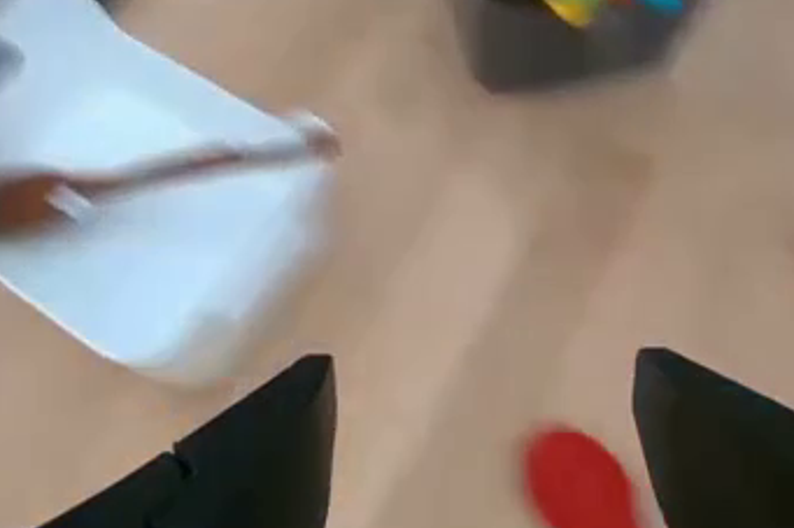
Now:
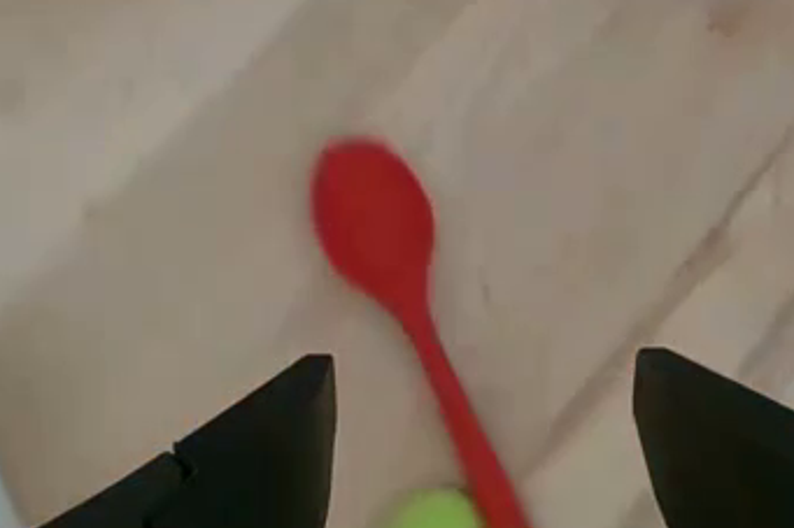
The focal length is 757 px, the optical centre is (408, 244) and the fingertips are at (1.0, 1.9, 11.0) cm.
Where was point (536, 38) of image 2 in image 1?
[657, 306]
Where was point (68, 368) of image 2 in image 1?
out of view
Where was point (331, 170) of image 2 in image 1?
[534, 455]
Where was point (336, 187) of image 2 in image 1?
[542, 467]
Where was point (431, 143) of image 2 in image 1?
[604, 412]
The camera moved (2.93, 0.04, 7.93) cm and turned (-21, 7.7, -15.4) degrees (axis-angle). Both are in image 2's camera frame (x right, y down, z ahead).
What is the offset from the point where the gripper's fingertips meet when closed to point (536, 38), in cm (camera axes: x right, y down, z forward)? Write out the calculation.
Same point in image 1: (657, 306)
Lens distortion: small
Without the rotation = (657, 306) rotated by (21, -7.7, 15.4) degrees = (565, 79)
Shift in y = 79 - 38 = 41 px
Pixels from centre = 79 - 244 = -165 px
Depth = (focal length · move down - pixels from centre · move ahead) / shift = (757 · 0.04 - (-165) · 7.93) / 41 = (30.28 - (-1308.45)) / 41 = 1338.73 / 41 = 32.7 cm
Right of the camera = (x - centre x) · depth / focal length = (536 - 408) · 32.7 / 757 = 5.5 cm
Down from the camera = (y - centre y) · depth / focal length = (38 - 244) · 32.7 / 757 = -8.9 cm
Offset = (right, down, depth) - fingertips = (5.5, -8.9, 32.7) - (1.0, 1.9, 11.0) = (4.5, -10.8, 21.7) cm
Between the fingers? no
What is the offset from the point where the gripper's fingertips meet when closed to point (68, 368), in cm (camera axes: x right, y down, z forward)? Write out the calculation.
Same point in image 1: out of view, so can't triangulate
Depth by eye ≈ 27.5 cm
Right of the camera = (x - centre x) · depth / focal length = (68 - 408) · 27.5 / 757 = -12.4 cm
Down from the camera = (y - centre y) · depth / focal length = (368 - 244) · 27.5 / 757 = 4.5 cm
Offset = (right, down, depth) - fingertips = (-12.4, 4.5, 27.5) - (1.0, 1.9, 11.0) = (-13.4, 2.6, 16.5) cm
Between the fingers? no
